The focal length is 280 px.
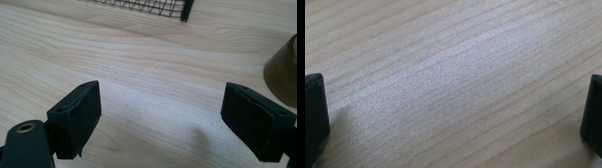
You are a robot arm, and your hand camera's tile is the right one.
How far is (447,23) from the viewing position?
0.390 ft

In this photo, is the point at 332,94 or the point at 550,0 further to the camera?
the point at 550,0

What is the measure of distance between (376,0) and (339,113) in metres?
0.054

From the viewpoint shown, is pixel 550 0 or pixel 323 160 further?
pixel 550 0

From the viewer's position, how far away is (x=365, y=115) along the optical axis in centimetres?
9.9

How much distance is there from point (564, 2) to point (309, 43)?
0.377 feet

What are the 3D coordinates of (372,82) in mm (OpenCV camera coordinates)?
(-32, 0, 104)

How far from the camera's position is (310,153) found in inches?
2.94

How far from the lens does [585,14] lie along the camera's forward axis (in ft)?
0.416

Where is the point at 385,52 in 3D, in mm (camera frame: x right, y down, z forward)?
(-28, -13, 110)

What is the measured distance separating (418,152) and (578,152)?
2.19 inches

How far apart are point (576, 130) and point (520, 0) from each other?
0.201 feet

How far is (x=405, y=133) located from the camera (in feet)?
0.321

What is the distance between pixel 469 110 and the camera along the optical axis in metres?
0.103

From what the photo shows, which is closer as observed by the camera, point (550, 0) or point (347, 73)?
point (347, 73)

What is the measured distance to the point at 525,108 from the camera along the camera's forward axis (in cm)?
10.6

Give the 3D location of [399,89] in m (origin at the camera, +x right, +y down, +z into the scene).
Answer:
(-0.021, 0.002, 0.104)

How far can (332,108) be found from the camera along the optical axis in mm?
99

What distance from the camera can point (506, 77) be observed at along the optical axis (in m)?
0.110

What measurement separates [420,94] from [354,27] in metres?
0.042

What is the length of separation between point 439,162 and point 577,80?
0.206 feet
